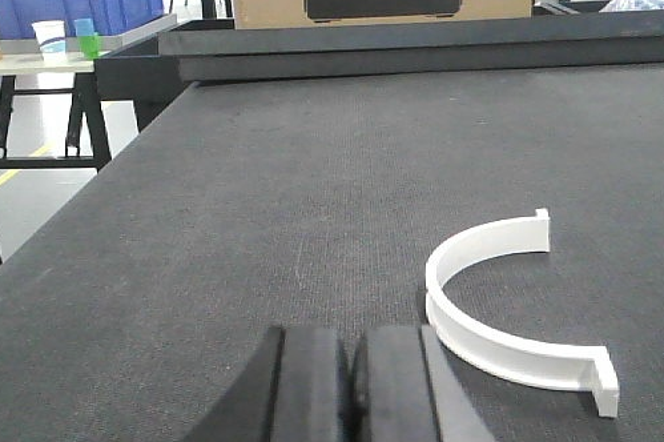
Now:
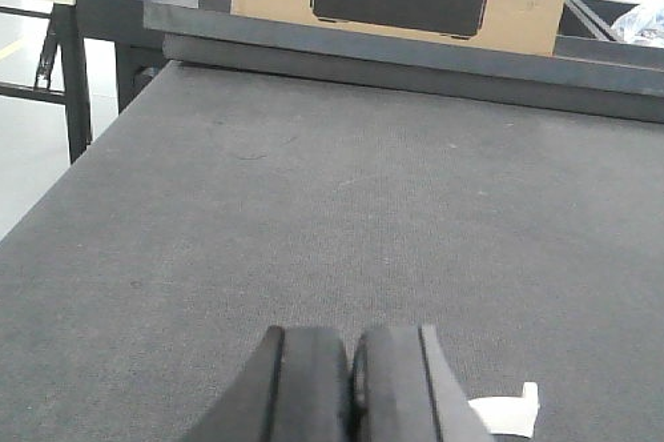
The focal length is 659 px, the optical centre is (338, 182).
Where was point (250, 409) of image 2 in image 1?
on the gripper
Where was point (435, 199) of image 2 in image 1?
[441, 131]
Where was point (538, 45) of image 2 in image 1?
[516, 10]
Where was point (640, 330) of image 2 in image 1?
[642, 183]
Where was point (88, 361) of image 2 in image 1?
[149, 255]
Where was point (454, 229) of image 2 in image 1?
[461, 146]
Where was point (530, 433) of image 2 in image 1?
[547, 247]
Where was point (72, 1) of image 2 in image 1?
[91, 69]
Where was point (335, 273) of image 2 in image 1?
[358, 183]
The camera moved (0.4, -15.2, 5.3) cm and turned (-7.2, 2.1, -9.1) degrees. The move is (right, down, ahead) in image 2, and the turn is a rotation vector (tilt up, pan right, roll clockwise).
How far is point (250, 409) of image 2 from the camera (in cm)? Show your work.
In image 1: it moves with the camera, so can't triangulate
Estimated depth ≈ 8.6 cm
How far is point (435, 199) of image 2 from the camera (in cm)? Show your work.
In image 1: (441, 131)
Lens distortion: small
With the camera's turn undone = (441, 131) rotated by (7.2, -2.1, 9.1) degrees = (431, 63)
Disparity in y = 63 - 199 = -136 px
Pixels from centre = 63 - 182 = -119 px
Depth = (focal length × move down - pixels from centre × move ahead) / disparity = (659 × (-15.2) - (-119) × 5.3) / (-136) = (-10016.8 - (-630.7)) / (-136) = -9386.1 / (-136) = 69.0 cm
